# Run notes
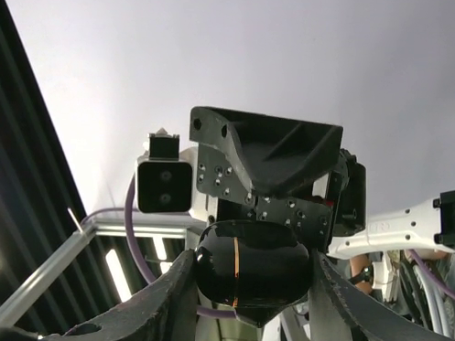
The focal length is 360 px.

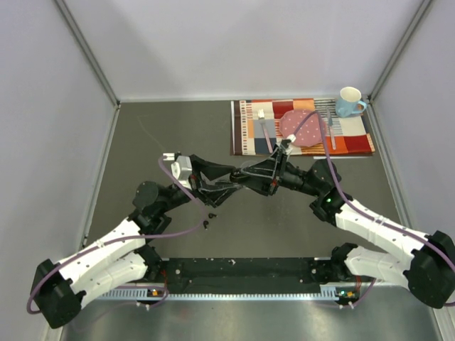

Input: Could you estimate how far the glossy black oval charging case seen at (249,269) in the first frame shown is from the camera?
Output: about 12.7 cm
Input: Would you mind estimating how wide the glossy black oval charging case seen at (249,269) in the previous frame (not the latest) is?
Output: about 4.5 cm
